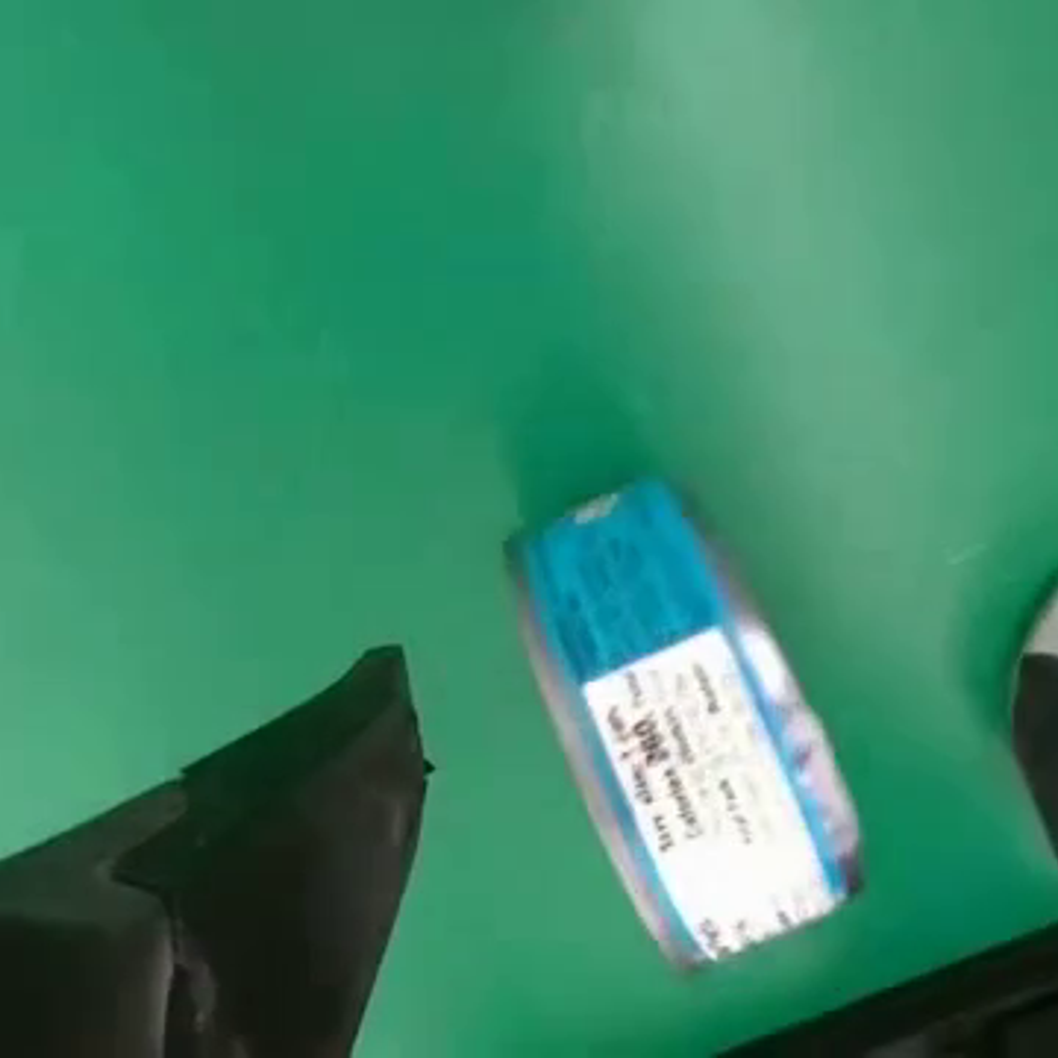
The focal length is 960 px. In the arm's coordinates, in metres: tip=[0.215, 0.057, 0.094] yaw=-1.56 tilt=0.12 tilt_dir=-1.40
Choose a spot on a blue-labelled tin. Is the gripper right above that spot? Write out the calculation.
Blue-labelled tin: at (680, 768)
Where the gripper would land: (680, 559)
Gap right in the picture ≈ -0.003 m
Gap up in the picture ≈ -0.025 m
Picture right, in the arm's axes = (cos(yaw), sin(yaw)) = (cos(-1.56), sin(-1.56)) = (0.011, -1.000)
Picture up, in the arm's axes = (-sin(yaw), cos(yaw)) = (1.000, 0.011)
Move = gap right × picture right + gap up × picture up = -0.003 × (0.011, -1.000) + (-0.025) × (1.000, 0.011) = (-0.025, 0.003) m
Target = tip + move = (0.215, 0.057) + (-0.025, 0.003) = (0.190, 0.060) m
Length of the move = √((-0.025)² + 0.003²) = 0.025 m
Lined up (within 0.02 m)? 0.025 ≥ 0.02, so no
